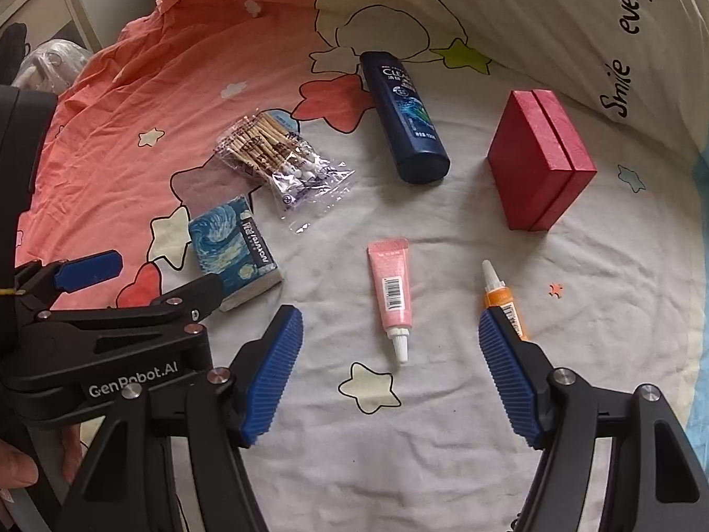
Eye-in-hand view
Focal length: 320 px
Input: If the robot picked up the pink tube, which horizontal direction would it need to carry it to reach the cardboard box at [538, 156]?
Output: right
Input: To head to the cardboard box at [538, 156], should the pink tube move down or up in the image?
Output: up
